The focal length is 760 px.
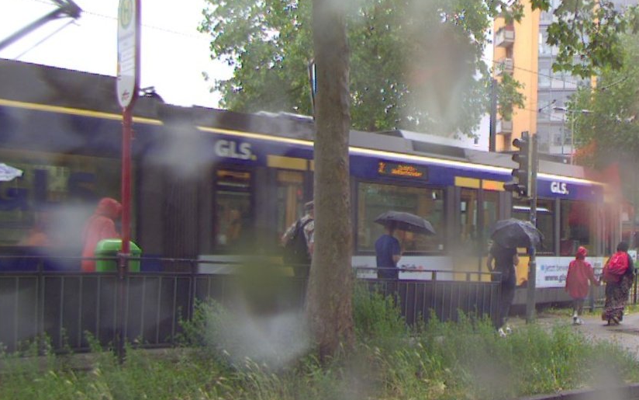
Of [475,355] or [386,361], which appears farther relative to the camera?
[475,355]

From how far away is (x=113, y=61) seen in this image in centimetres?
790

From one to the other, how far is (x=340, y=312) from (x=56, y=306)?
2567mm

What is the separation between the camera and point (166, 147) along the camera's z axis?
35.5ft

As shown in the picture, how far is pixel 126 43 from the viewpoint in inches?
300

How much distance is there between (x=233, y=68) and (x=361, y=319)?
67.4 feet

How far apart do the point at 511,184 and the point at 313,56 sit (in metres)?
7.64

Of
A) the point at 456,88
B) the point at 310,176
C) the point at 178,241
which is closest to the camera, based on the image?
the point at 310,176

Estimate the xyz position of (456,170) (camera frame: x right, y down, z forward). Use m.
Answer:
(2.63, -0.54, 14.37)

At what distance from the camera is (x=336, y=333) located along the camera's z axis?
22.6 ft

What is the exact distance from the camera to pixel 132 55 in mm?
7634

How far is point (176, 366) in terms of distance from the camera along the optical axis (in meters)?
6.72

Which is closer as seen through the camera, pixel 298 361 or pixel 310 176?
pixel 298 361

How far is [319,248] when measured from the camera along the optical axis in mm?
7061

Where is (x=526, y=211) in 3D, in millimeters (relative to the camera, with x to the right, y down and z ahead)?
(3895, 203, 13990)

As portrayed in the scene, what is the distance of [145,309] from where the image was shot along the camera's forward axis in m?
7.74

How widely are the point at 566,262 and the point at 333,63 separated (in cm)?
844

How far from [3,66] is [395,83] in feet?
73.8

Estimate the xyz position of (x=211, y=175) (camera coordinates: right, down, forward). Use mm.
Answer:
(-1495, -333, 11283)

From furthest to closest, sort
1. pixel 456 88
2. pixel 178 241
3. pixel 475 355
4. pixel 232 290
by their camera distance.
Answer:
pixel 456 88 → pixel 178 241 → pixel 232 290 → pixel 475 355

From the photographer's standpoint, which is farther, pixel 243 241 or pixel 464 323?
pixel 243 241

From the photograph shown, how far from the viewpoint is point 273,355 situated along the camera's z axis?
6.80 meters

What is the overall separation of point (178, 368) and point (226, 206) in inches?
169
